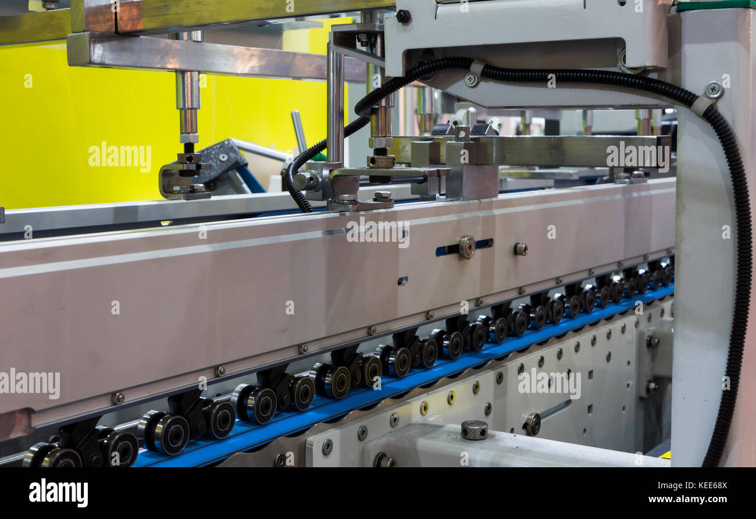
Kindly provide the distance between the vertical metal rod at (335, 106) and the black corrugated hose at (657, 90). Estimated: 45.2 centimeters.
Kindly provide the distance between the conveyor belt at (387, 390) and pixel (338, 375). Estimated: 7.8 centimeters.
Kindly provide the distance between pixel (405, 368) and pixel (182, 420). Estimated: 40.3 centimeters.
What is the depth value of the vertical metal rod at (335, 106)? 155.6 centimeters.
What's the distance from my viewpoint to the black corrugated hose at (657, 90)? The depth is 123.7 centimeters.
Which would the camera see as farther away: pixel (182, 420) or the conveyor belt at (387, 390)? The conveyor belt at (387, 390) is deeper.
